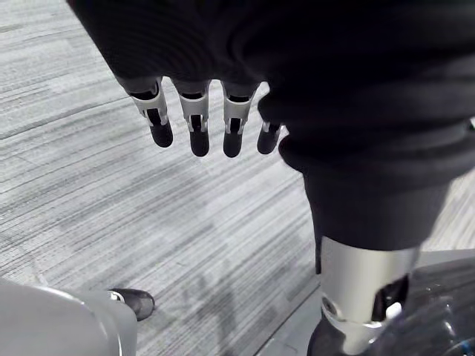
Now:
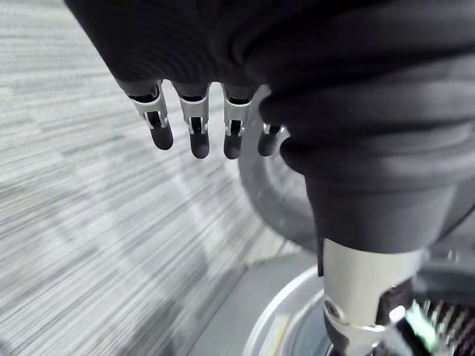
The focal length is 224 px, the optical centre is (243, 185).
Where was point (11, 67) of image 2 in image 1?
hidden
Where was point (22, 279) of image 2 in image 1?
[155, 258]
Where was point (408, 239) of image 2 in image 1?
on the gripper
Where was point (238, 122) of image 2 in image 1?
on the gripper
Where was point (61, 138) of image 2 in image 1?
[183, 151]
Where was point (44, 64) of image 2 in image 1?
[172, 90]
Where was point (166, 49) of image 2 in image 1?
on the gripper
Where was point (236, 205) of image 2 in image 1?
hidden
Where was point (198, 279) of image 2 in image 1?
[276, 281]
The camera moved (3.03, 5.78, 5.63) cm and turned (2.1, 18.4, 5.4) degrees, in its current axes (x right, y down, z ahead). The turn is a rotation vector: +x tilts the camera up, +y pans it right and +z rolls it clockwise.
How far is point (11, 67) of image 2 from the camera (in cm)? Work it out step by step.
In image 1: hidden, so can't triangulate
Depth ≈ 49.0 cm
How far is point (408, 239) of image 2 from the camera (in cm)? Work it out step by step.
In image 1: it moves with the camera, so can't triangulate
Depth ≈ 6.9 cm
